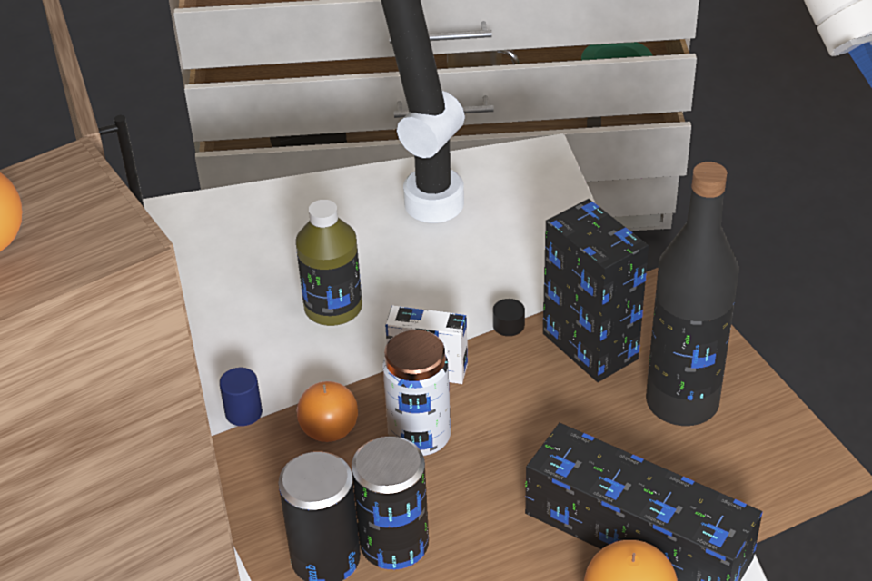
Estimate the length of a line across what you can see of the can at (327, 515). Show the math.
Physical size ≈ 6.4 cm
Opposite edges: (284, 520), (355, 513)
Size in pixels = √((355 − 284)² + (520 − 513)²) = 71 px
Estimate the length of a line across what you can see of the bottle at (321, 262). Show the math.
Physical size ≈ 6.5 cm
Opposite edges: (297, 265), (358, 259)
Size in pixels = √((358 − 297)² + (265 − 259)²) = 61 px
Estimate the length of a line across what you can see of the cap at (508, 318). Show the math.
Physical size ≈ 4.1 cm
Opposite edges: (508, 299), (508, 336)
Size in pixels = 336 − 299 = 37 px
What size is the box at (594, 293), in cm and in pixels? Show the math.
Physical size ≈ 18.4 cm
Opposite edges: (593, 377), (597, 205)
Size in pixels = √((597 − 593)² + (377 − 205)²) = 172 px
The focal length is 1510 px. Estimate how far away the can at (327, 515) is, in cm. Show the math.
Depth = focal length × physical size / size in pixels = 1510 × 6.4 / 71 = 136.1 cm
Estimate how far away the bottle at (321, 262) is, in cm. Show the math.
Depth = focal length × physical size / size in pixels = 1510 × 6.5 / 61 = 160.9 cm
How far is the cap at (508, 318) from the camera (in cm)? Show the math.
Depth = focal length × physical size / size in pixels = 1510 × 4.1 / 37 = 167.3 cm
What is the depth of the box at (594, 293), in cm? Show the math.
Depth = focal length × physical size / size in pixels = 1510 × 18.4 / 172 = 161.5 cm
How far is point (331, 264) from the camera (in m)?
1.600
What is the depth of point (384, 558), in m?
1.405
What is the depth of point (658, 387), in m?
1.522
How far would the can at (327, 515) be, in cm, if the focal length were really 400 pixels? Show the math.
Depth = focal length × physical size / size in pixels = 400 × 6.4 / 71 = 36.1 cm
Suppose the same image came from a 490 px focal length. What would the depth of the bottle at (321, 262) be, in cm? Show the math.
Depth = focal length × physical size / size in pixels = 490 × 6.5 / 61 = 52.2 cm
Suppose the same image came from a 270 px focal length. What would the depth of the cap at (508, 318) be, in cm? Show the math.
Depth = focal length × physical size / size in pixels = 270 × 4.1 / 37 = 29.9 cm
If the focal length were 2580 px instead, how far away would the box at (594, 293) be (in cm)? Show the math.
Depth = focal length × physical size / size in pixels = 2580 × 18.4 / 172 = 276.0 cm
